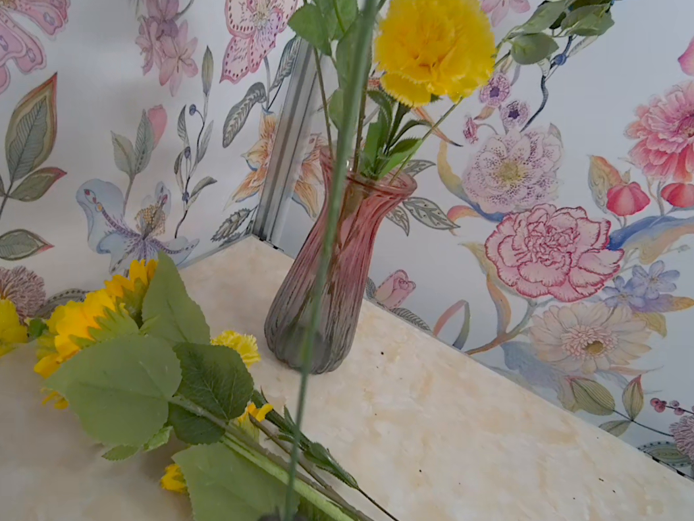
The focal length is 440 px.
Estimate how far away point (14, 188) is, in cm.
36.5
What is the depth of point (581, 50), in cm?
53.5
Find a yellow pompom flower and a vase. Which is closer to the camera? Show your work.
Yellow pompom flower: pixel (436, 44), depth ≈ 24.8 cm
Vase: pixel (371, 197), depth ≈ 39.9 cm
Depths: 24.8 < 39.9
Closer: yellow pompom flower
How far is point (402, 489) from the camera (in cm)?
40.7
